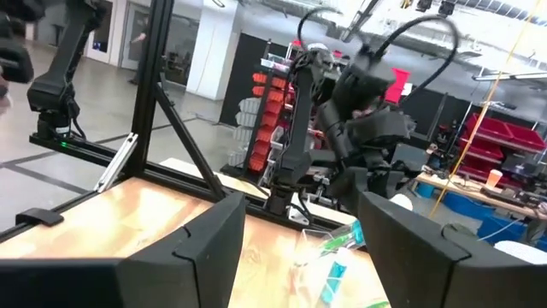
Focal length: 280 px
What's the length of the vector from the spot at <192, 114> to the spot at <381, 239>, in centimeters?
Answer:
About 492.4 centimeters.
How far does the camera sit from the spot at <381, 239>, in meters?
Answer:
About 0.087 meters.
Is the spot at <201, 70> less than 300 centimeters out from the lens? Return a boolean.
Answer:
False
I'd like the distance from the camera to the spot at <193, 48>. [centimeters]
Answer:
About 519.4 centimeters.
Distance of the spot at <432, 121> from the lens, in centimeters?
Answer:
About 442.4 centimeters.
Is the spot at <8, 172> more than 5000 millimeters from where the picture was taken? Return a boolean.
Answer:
False
